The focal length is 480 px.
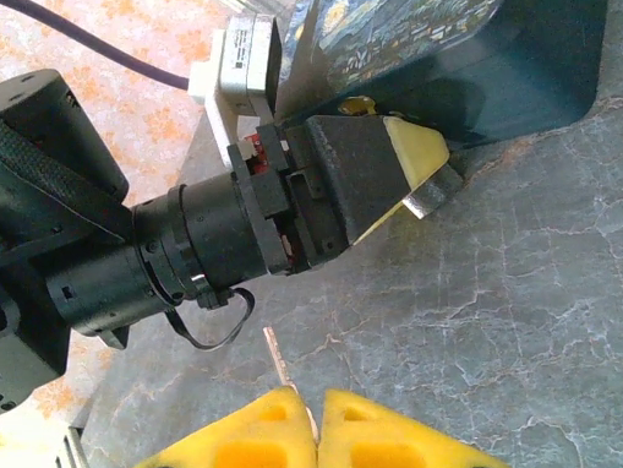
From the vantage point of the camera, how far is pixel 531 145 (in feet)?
0.732

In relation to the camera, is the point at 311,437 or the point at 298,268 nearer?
the point at 311,437

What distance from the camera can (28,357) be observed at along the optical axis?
211 mm

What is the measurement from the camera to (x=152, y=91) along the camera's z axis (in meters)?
0.739

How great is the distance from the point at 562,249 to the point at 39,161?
0.207 metres

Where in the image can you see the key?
(283, 366)

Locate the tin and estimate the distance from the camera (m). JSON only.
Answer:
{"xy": [415, 5], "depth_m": 0.204}

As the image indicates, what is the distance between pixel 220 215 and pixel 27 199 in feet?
0.245

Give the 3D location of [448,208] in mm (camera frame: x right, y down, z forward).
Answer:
(73, -13, 252)

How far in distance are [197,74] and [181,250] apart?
0.300ft

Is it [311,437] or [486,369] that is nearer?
[311,437]

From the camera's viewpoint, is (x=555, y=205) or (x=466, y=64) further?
(x=555, y=205)

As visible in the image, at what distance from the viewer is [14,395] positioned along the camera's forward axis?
0.220 meters

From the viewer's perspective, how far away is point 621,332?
0.543 feet

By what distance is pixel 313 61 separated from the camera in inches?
10.48

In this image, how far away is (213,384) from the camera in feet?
1.283

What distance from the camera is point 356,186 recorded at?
8.15 inches

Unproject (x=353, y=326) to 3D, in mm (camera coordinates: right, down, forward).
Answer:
(24, 54, 280)

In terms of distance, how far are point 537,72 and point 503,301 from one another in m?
0.095
